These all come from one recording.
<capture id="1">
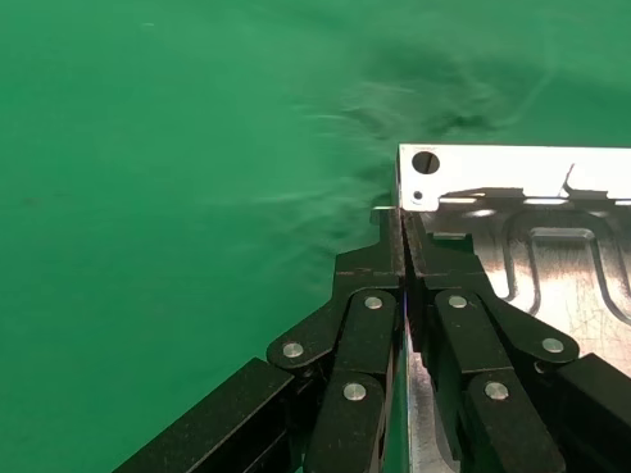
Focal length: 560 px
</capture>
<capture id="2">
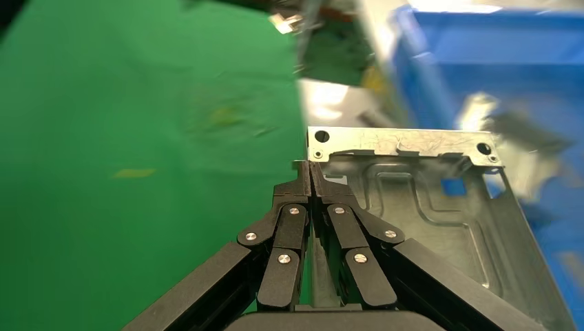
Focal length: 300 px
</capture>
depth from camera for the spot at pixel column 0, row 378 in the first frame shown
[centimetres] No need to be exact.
16
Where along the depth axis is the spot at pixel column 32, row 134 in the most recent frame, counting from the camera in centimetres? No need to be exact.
44
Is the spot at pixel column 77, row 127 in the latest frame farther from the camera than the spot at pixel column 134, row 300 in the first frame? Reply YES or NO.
YES
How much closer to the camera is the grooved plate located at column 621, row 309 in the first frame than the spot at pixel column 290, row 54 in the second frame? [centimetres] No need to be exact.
55
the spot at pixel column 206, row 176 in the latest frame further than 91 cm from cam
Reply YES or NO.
NO
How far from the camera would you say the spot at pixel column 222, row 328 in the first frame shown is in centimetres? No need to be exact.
17
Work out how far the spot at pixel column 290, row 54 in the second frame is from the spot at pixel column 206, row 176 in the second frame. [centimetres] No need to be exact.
37
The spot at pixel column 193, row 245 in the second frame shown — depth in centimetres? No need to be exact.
43
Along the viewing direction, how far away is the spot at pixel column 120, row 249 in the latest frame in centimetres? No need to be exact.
40
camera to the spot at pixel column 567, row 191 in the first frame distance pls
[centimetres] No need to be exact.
15
